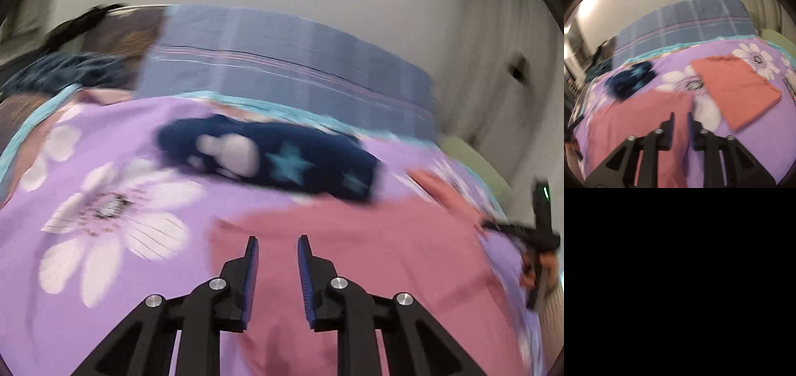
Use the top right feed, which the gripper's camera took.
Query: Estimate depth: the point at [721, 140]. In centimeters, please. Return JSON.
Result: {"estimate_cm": 6.9}
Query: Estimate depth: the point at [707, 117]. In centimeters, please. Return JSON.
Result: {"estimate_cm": 15.4}
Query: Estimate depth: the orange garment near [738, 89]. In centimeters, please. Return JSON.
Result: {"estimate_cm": 16.7}
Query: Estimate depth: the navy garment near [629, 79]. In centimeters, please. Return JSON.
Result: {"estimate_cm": 28.9}
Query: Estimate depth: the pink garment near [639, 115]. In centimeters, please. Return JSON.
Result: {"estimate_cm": 20.1}
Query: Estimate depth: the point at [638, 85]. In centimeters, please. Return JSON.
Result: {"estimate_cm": 31.2}
